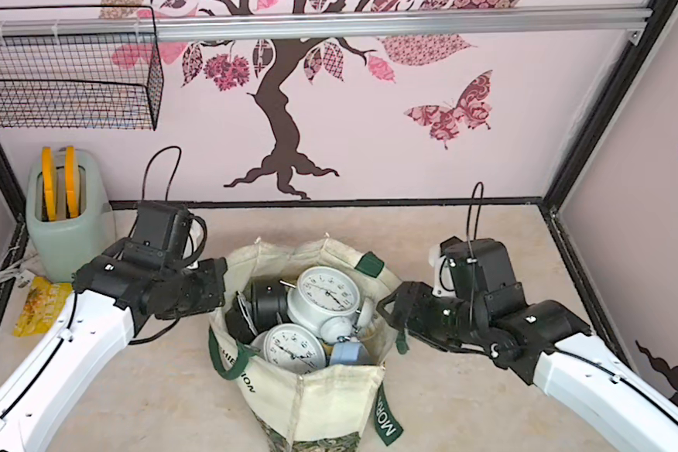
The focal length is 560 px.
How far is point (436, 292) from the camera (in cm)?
74.1
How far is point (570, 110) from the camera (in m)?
1.137
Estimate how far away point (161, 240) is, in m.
0.627
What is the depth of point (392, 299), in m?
0.788
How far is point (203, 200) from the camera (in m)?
1.268
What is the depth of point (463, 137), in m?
1.173
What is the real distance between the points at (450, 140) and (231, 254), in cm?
60.0
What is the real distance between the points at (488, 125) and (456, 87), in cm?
13.4
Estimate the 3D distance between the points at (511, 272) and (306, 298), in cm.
31.3
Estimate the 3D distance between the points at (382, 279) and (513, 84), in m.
0.512
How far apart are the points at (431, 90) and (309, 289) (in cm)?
49.4
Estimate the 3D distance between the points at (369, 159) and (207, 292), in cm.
64.3
